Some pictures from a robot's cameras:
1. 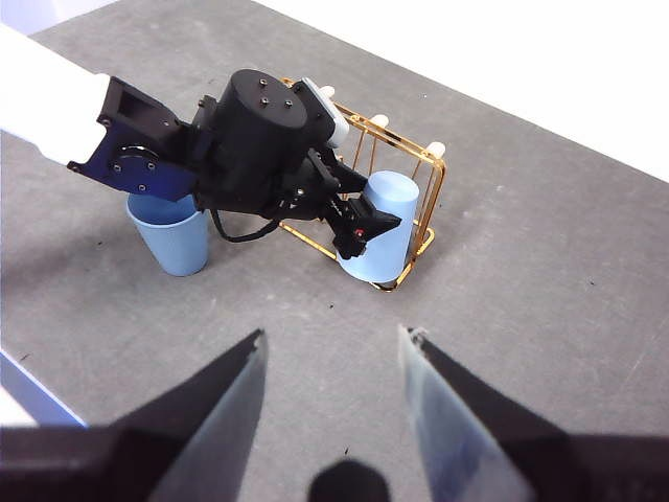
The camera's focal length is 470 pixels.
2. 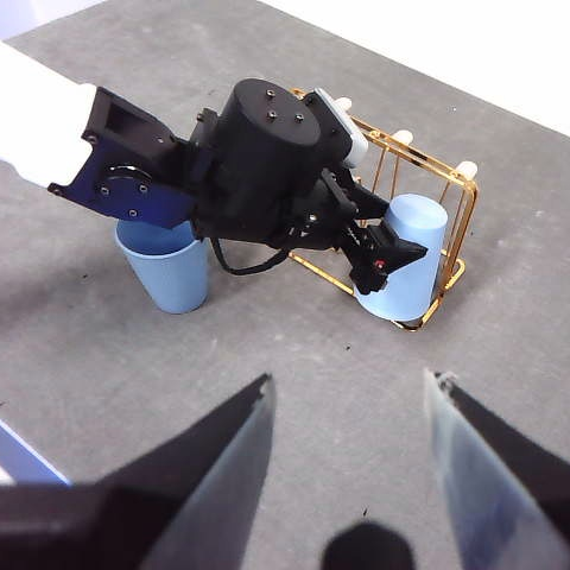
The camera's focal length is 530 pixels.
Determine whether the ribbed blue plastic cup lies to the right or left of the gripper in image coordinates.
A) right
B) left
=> B) left
